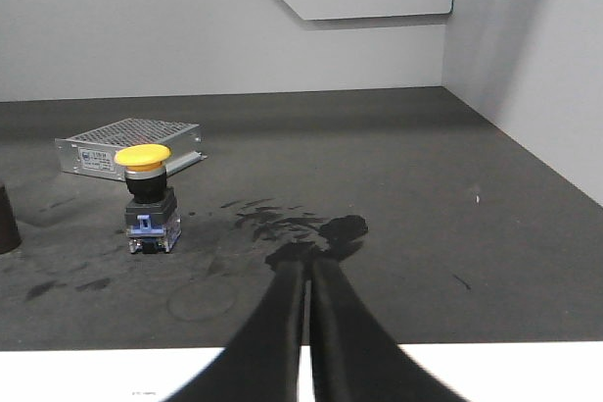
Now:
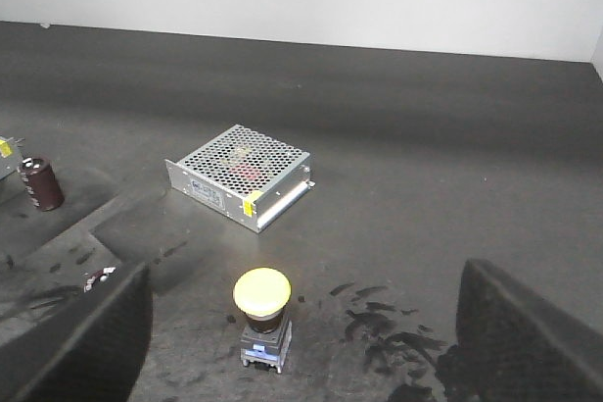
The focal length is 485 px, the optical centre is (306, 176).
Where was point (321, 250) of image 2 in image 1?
[212, 188]
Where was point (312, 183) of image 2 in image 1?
[204, 156]
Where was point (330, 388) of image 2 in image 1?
[219, 254]
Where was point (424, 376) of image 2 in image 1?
[308, 236]
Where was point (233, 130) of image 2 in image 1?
[124, 121]
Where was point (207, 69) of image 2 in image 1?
[104, 113]
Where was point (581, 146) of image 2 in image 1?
[437, 120]
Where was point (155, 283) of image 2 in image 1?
[39, 222]
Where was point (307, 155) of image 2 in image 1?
[196, 125]
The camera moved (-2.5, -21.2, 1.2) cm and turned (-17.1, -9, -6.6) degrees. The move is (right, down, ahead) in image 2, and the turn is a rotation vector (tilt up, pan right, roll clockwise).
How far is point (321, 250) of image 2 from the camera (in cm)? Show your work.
Match in image 1: (212, 188)
Lens distortion: small
Without the rotation = (212, 188) rotated by (17.1, 9, 6.6) degrees = (295, 34)
Disparity in y = 34 − 250 = -216 px
Pixels from centre = 34 − 176 = -142 px
Depth = (focal length × move down − pixels from centre × move ahead) / disparity = (485 × (-21.2) − (-142) × 1.2) / (-216) = (-10282 − (-170.4)) / (-216) = -10111.6 / (-216) = 46.8 cm
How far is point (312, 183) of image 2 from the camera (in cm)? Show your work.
Match in image 1: (204, 156)
Lens distortion: small
Without the rotation = (204, 156) rotated by (17.1, 9, 6.6) degrees = (290, -1)
Disparity in y = -1 − 183 = -184 px
Pixels from centre = -1 − 176 = -177 px
Depth = (focal length × move down − pixels from centre × move ahead) / disparity = (485 × (-21.2) − (-177) × 1.2) / (-184) = (-10282 − (-212.4)) / (-184) = -10069.6 / (-184) = 54.7 cm
